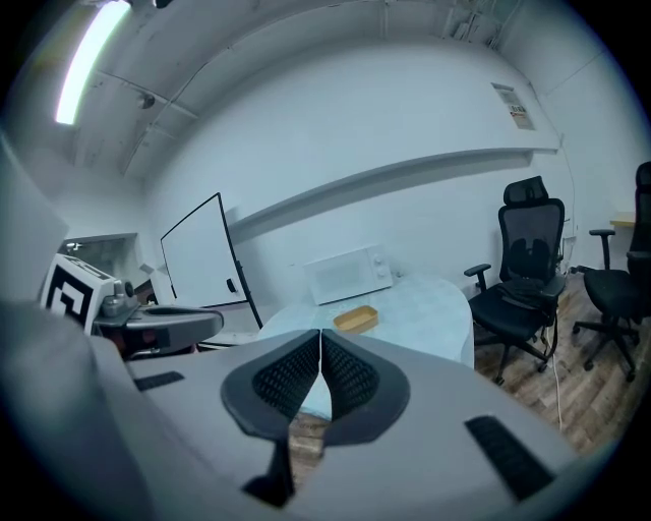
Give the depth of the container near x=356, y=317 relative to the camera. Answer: 61.5 centimetres
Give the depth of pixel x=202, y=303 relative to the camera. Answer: 124.7 centimetres
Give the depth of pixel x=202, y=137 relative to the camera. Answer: 118.7 centimetres
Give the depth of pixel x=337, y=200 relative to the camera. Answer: 114.2 centimetres
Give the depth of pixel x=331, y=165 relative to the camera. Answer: 97.2 centimetres
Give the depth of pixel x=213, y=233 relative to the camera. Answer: 108.5 centimetres
